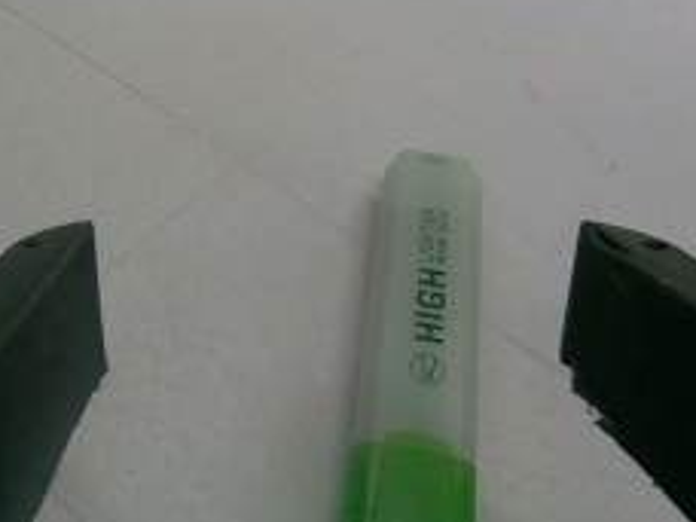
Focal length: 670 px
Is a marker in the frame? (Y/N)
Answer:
Y.
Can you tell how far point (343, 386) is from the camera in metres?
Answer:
0.155m.
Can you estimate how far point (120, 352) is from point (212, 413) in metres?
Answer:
0.027m.
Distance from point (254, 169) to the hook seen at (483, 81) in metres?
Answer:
This photo doesn't show any hook.
